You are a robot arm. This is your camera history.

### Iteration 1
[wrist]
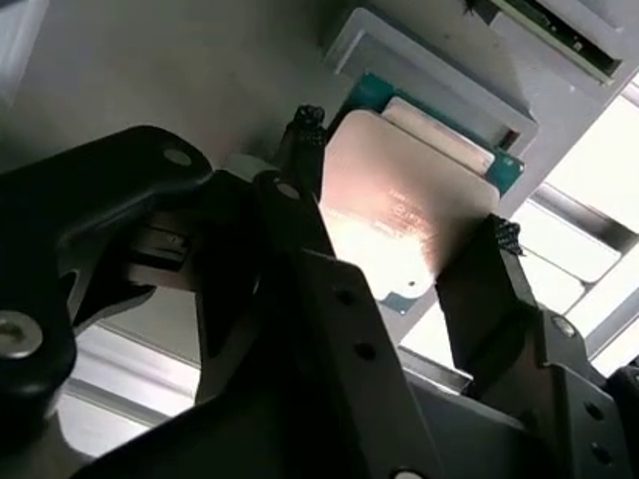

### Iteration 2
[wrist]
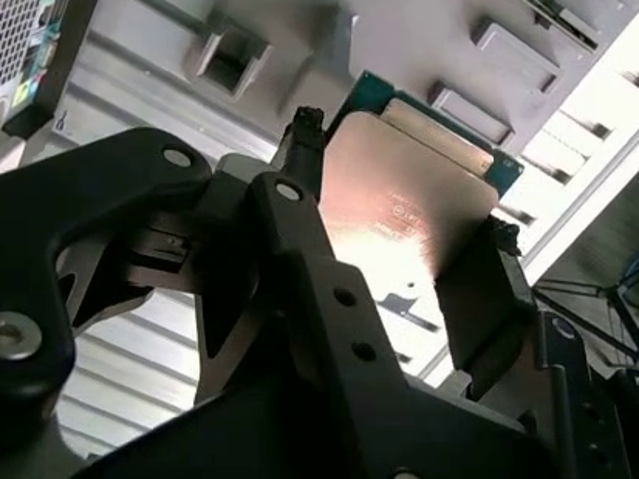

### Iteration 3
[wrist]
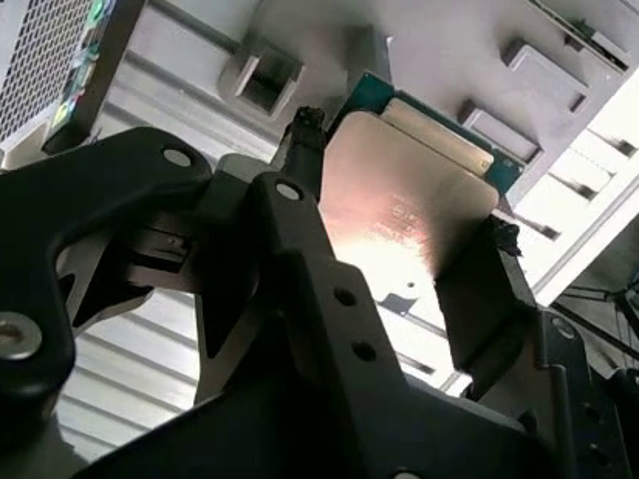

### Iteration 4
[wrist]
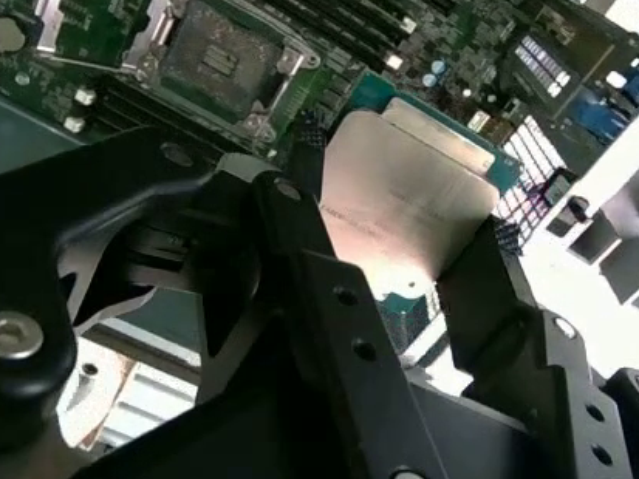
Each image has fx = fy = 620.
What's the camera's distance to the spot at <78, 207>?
8.6cm
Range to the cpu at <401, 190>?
14.3cm
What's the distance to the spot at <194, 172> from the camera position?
10.7cm
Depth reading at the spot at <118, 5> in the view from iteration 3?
36.4cm
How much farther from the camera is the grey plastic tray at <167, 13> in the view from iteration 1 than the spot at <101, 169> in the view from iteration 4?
6.5cm
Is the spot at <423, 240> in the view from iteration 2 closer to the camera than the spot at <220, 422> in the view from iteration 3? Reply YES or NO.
NO
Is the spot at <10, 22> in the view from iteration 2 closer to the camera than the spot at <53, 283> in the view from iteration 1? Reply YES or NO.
NO
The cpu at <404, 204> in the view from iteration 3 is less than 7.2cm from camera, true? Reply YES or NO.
NO
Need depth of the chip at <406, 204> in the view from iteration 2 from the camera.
14.4cm
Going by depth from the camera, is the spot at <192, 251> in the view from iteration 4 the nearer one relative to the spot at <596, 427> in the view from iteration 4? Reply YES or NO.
NO
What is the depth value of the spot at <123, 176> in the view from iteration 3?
9.6cm
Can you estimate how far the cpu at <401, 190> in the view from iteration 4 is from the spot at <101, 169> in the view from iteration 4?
7.1cm
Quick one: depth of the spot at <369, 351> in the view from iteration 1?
8.0cm
